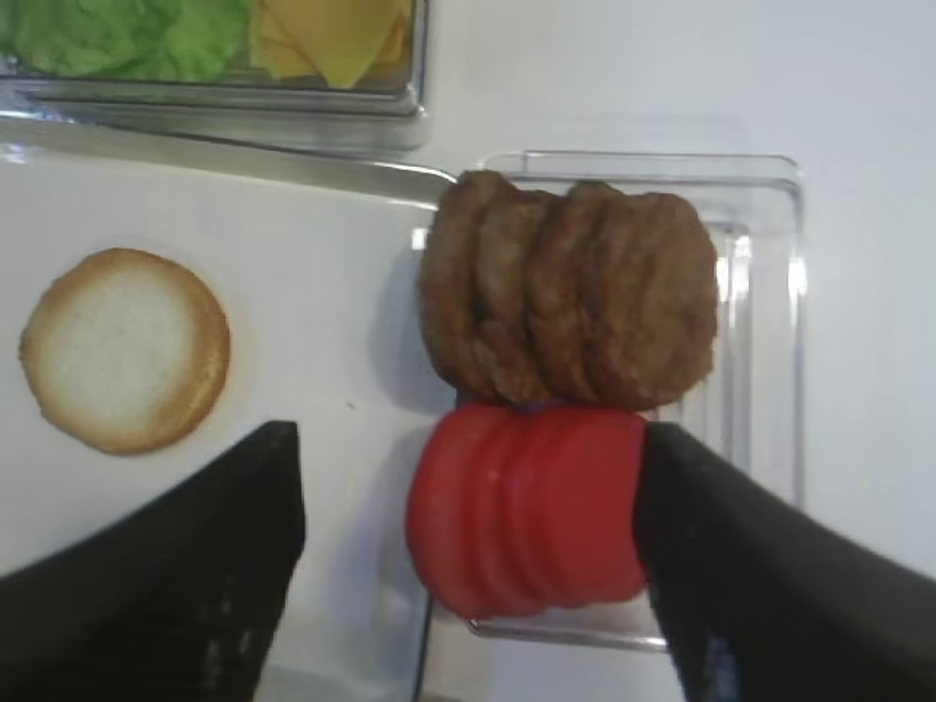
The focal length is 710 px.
Judging by the wrist camera, the tool tip reaches alignment with the red tomato slices at column 527, row 505 by moving down.
Measured at the fingertips, my distance to the brown patties at column 571, row 293 is sixteen centimetres.
